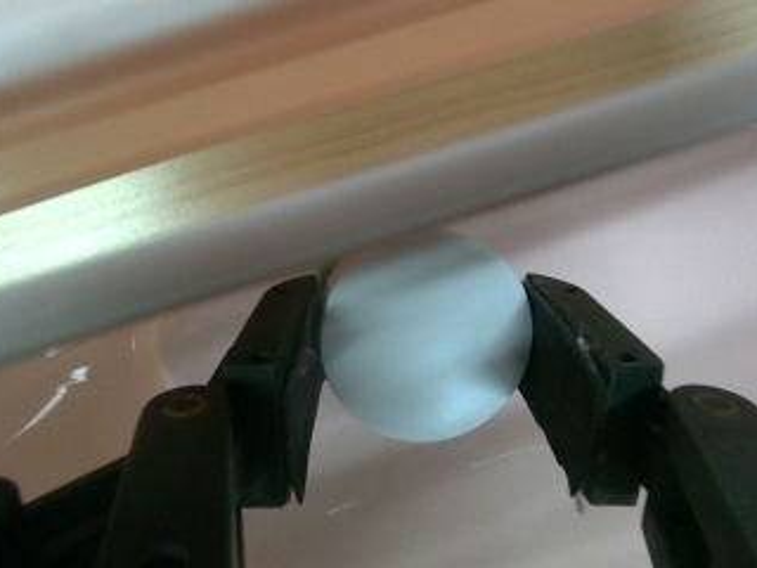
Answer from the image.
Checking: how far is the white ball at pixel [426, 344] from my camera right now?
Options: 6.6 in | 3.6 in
3.6 in
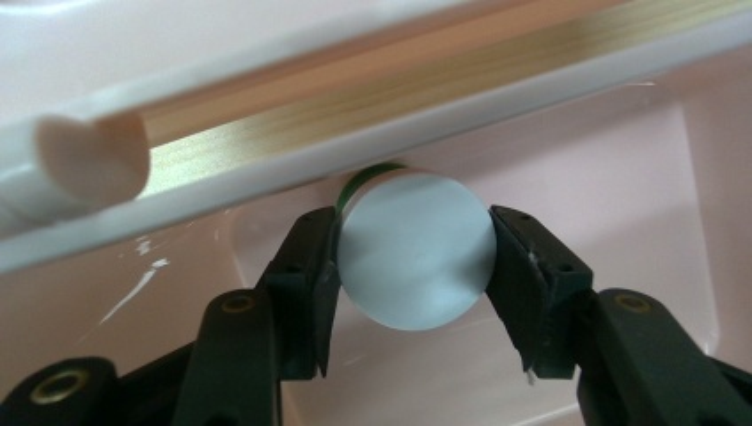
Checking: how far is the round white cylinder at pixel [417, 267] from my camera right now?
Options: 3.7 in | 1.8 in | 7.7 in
3.7 in
